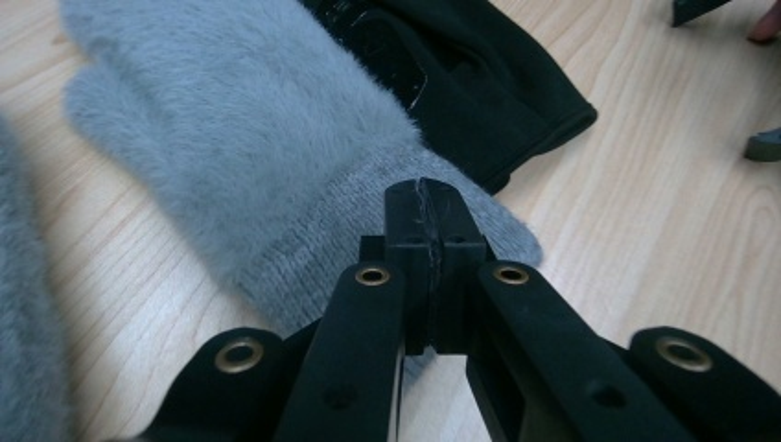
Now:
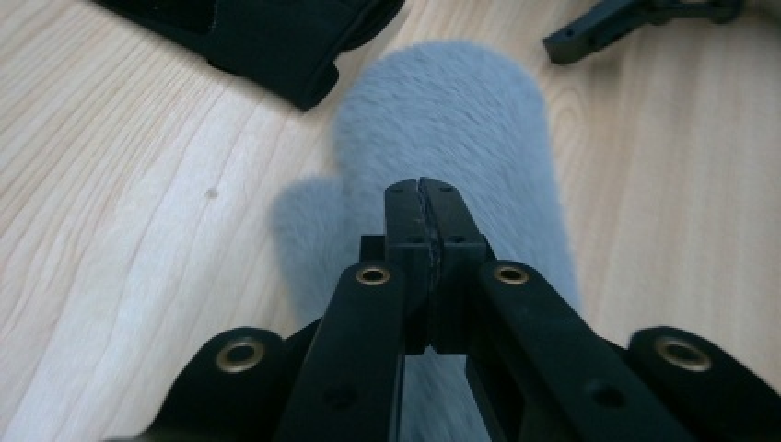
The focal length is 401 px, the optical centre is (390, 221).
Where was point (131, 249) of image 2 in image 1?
hidden
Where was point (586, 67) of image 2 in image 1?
[780, 166]
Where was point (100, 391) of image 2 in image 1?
hidden
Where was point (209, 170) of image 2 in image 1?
hidden
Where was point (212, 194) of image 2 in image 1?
hidden
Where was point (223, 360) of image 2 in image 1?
on the gripper
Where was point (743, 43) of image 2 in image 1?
out of view
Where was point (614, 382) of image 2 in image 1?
on the gripper
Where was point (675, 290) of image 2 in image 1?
out of view
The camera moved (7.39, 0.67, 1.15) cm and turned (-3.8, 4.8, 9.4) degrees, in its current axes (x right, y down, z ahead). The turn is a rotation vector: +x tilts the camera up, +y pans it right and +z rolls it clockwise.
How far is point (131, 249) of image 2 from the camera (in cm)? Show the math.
Match in image 1: hidden, so can't triangulate
Depth ≈ 13.7 cm
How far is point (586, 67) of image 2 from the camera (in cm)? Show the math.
Match in image 1: (780, 166)
Lens distortion: small
Corrected for the turn = (780, 166) rotated by (3.8, -4.8, -9.4) degrees = (710, 87)
Disparity in x = 710 - 586 = 124 px
Pixels from centre = 710 - 390 = 320 px
Depth = (focal length × move right - pixels from centre × move ahead) / disparity = (401 × 7.39 - 320 × 1.15) / 124 = (2963.39 - 368) / 124 = 2595.39 / 124 = 20.9 cm
